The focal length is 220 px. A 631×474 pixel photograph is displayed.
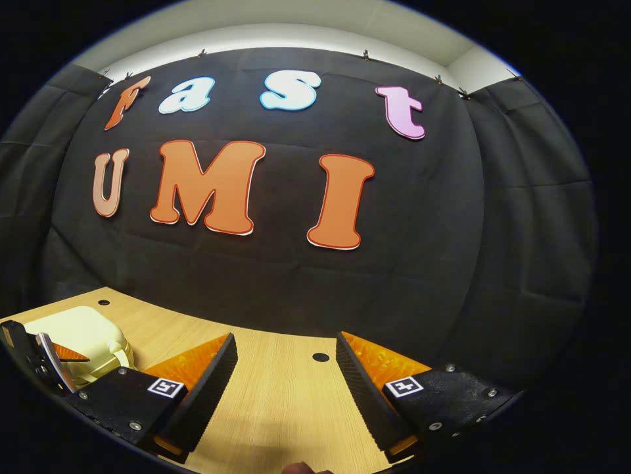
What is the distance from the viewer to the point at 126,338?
1.149ft

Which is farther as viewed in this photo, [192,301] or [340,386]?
[192,301]

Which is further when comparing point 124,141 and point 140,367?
point 124,141

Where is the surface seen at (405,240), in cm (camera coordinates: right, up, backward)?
(28.2, -1.1, -61.5)

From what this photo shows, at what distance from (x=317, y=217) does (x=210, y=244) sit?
32.0 centimetres

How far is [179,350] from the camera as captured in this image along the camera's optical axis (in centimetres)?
41.4

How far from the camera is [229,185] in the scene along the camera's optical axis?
0.530 m

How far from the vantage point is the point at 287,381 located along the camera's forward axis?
0.414 meters

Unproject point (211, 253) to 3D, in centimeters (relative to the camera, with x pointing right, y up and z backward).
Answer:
(-30.1, -5.5, -56.3)

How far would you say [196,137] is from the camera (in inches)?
19.74

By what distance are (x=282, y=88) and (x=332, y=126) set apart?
8.84 inches

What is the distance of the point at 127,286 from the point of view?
55.6 centimetres

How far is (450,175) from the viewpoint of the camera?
599 millimetres

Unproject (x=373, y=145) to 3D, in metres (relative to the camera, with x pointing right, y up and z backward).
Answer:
(0.182, 0.306, -0.563)

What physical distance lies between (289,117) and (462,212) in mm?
675

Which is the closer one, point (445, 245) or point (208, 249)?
point (208, 249)

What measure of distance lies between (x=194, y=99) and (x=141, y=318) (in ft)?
2.909

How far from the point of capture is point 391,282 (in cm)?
63.4

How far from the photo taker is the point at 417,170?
0.586 meters

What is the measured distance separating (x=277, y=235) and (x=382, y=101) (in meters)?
0.616

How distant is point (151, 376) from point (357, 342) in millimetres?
129
